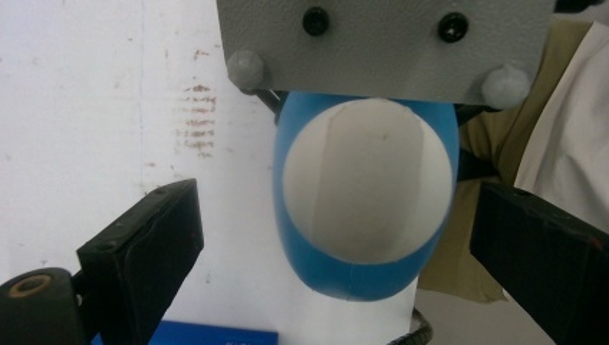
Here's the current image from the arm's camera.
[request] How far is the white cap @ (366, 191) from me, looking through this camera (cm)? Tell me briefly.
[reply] 5.3 cm, roughly.
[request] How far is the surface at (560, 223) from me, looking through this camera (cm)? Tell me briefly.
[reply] 7.5 cm, roughly.
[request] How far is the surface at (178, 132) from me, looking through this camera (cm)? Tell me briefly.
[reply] 31.7 cm, roughly.
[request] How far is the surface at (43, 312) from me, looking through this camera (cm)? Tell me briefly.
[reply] 6.3 cm, roughly.
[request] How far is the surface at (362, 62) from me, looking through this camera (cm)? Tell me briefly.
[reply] 5.6 cm, roughly.
